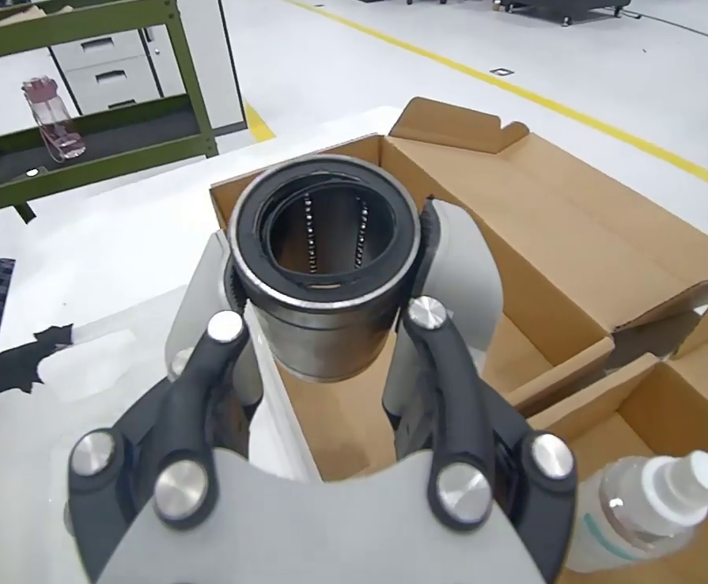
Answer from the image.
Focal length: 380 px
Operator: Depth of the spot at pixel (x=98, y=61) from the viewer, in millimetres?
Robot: 1348 millimetres
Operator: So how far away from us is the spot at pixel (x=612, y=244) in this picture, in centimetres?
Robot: 38.5 centimetres
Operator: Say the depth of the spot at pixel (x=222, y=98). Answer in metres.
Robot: 1.744 metres
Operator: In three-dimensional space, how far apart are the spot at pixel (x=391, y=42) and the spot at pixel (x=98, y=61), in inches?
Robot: 84.8 inches
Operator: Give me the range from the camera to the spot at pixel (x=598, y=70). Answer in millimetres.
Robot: 2206 millimetres
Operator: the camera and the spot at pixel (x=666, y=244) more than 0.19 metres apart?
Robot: Yep
